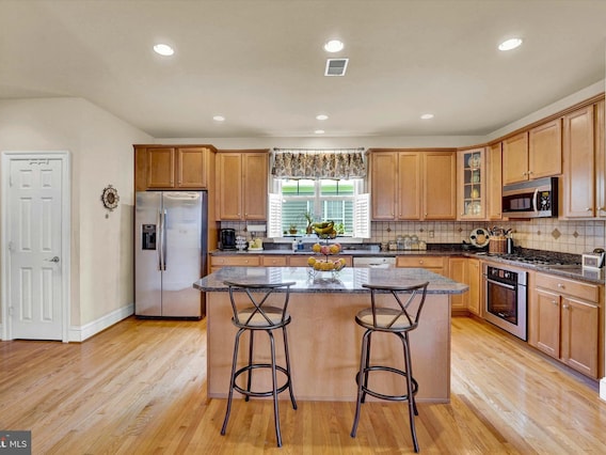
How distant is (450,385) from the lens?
107 inches

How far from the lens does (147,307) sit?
4720 millimetres

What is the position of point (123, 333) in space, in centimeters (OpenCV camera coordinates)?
(-214, 126, 411)

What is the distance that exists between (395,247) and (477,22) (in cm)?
350

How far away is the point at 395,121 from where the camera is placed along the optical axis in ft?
15.4

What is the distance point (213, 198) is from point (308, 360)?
3311mm

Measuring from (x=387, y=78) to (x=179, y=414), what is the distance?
3.30 metres

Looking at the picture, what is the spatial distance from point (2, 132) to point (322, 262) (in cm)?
385

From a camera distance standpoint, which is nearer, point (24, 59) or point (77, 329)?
point (24, 59)

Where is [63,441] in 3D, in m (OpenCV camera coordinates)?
(-1.45, 1.30, 2.09)

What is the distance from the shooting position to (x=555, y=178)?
359 centimetres

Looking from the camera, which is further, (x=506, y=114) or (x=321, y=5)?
(x=506, y=114)

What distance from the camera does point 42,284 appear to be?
3.83 meters

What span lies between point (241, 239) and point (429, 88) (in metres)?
3.30

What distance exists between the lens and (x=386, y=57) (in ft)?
9.46

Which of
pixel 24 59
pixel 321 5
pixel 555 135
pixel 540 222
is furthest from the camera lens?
pixel 540 222

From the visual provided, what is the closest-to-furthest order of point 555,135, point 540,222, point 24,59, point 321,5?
point 321,5, point 24,59, point 555,135, point 540,222

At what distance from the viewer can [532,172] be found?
13.0 ft

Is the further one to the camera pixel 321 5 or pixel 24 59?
pixel 24 59

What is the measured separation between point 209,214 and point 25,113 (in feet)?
7.66

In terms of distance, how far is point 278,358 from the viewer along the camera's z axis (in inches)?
102

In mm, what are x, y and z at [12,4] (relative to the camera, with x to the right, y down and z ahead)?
(-1873, -1433, 2217)

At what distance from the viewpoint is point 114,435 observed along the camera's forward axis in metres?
2.16
